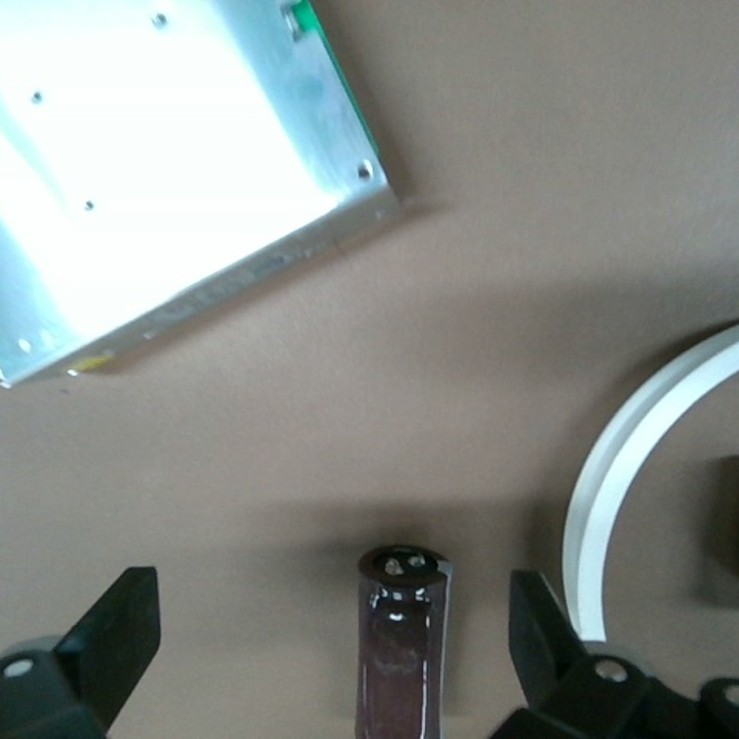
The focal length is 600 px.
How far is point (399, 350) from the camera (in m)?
0.199
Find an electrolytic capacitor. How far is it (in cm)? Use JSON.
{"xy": [402, 578], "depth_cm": 18.2}
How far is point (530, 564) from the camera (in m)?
0.201
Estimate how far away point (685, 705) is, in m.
0.101
